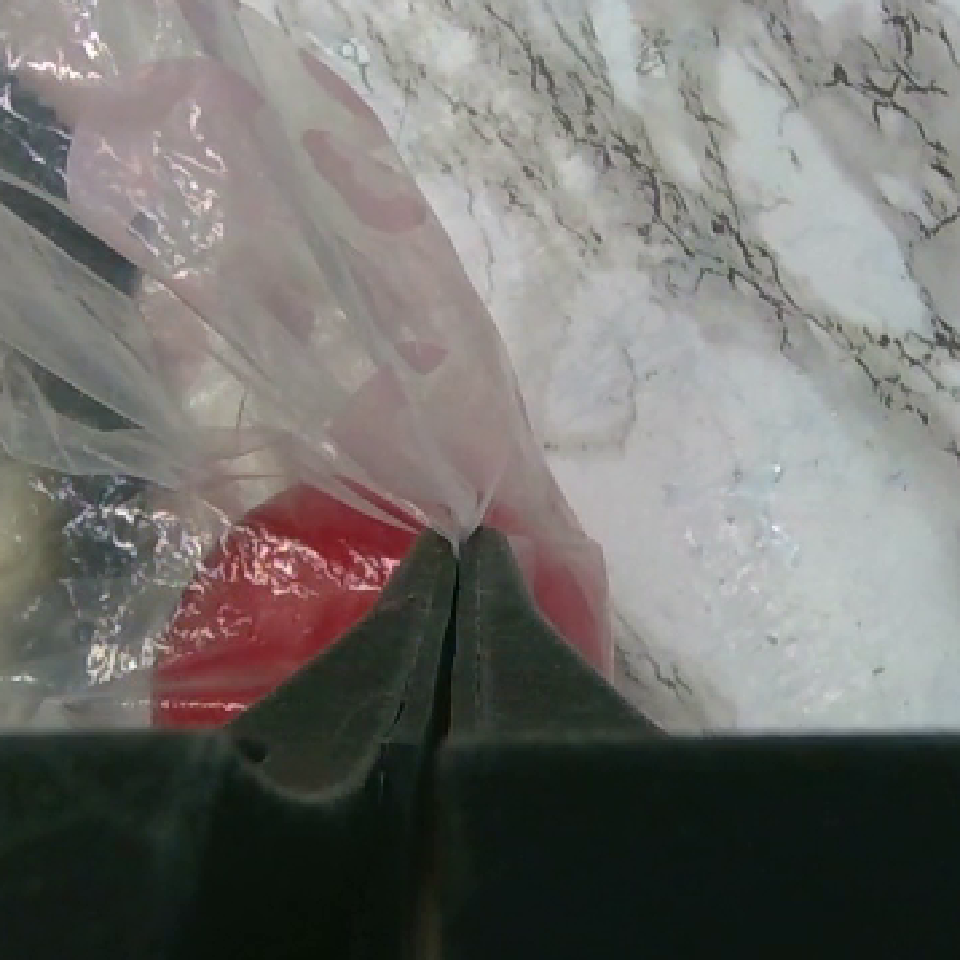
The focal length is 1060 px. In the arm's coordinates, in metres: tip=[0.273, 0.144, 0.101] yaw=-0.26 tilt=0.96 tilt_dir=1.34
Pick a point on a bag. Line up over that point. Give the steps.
Bag: at (105, 360)
Where the gripper would land: (497, 534)
Offset right in the image ≈ -0.083 m
Offset up in the image ≈ 0.039 m
Image right, in the arm's axes = (cos(yaw), sin(yaw)) = (cos(-0.26), sin(-0.26)) = (0.966, -0.257)
Image up, in the arm's axes = (-sin(yaw), cos(yaw)) = (0.257, 0.966)
Move = offset right · image right + offset up · image up = -0.083 · (0.966, -0.257) + 0.039 · (0.257, 0.966) = (-0.070, 0.059) m
Target = tip + move = (0.273, 0.144) + (-0.070, 0.059) = (0.203, 0.203) m
Length of the move = √((-0.070)² + 0.059²) = 0.092 m
Already lined up (within 0.02 m)? 0.092 ≥ 0.02, so no
